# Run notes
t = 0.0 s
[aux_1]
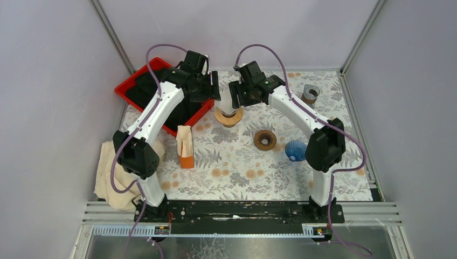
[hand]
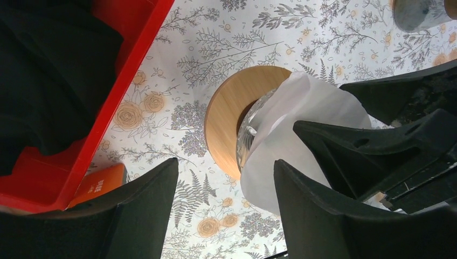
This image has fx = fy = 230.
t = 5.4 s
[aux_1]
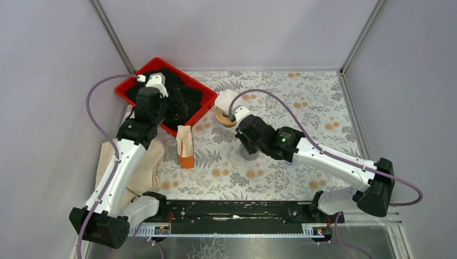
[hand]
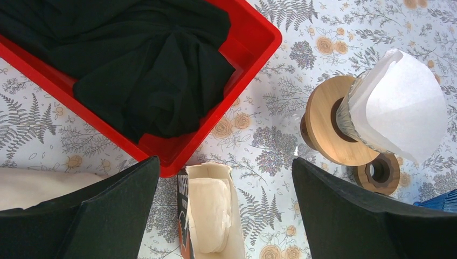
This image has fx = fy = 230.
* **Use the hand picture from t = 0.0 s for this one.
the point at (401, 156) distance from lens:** 118 mm
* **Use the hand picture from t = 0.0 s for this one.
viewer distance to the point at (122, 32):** 293 mm
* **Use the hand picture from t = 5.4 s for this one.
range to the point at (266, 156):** 419 mm
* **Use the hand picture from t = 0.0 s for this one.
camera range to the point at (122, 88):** 243 mm
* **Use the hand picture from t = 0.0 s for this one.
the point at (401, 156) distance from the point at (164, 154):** 304 mm
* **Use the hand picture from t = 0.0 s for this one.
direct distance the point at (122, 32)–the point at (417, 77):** 312 mm
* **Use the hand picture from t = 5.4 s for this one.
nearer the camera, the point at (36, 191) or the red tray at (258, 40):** the point at (36, 191)
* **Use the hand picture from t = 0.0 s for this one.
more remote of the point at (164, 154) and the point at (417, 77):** the point at (164, 154)
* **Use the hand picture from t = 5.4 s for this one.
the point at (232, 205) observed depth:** 269 mm
